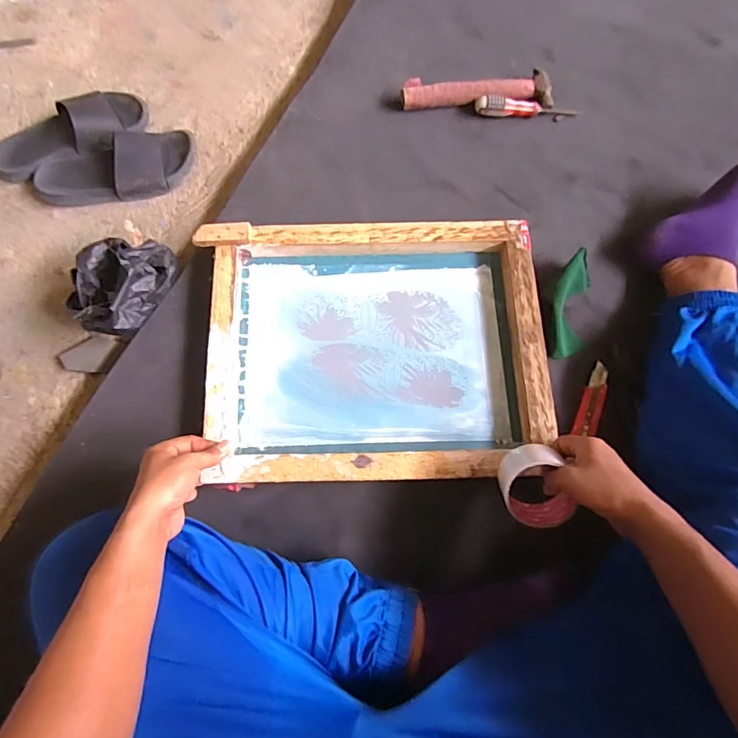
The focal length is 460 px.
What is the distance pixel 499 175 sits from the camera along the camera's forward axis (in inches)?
29.76

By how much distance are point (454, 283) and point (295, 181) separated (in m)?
0.310

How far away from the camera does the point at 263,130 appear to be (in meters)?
0.824

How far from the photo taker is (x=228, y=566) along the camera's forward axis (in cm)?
51.3

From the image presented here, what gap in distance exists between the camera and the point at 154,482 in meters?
0.469

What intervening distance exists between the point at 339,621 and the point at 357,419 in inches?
9.87

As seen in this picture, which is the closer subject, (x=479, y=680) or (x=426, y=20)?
(x=479, y=680)

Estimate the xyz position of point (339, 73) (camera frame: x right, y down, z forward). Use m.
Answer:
(-0.052, -0.513, 0.771)

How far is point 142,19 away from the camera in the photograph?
2.865 ft

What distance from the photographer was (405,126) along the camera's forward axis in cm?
77.8

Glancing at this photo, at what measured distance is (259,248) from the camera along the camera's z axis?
68.4cm

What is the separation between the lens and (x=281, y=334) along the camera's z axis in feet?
2.242

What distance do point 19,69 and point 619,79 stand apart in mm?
1088

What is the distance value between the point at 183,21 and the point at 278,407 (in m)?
0.816

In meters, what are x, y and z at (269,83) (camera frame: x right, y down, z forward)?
(-0.191, -0.547, 0.848)

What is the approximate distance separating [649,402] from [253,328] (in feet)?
1.803

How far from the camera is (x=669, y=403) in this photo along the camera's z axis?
0.589m

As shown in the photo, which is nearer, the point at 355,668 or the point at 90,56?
the point at 355,668

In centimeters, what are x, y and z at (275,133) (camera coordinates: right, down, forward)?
(-16.1, -40.5, 76.5)

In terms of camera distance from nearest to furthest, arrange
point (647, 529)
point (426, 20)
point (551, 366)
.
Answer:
point (647, 529) → point (551, 366) → point (426, 20)

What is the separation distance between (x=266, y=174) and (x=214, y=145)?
0.523 feet

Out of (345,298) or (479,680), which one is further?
(345,298)

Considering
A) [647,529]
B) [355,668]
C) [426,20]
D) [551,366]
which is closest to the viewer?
[647,529]
